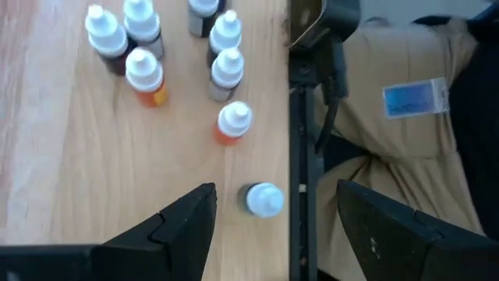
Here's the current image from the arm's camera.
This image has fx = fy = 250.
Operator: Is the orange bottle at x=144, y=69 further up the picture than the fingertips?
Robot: yes
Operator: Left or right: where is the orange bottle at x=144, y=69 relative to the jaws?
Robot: left
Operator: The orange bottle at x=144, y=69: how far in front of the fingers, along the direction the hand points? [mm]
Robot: 28
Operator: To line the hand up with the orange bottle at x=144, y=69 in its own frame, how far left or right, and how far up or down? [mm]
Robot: left 61 and up 48
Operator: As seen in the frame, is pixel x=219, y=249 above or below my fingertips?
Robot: below
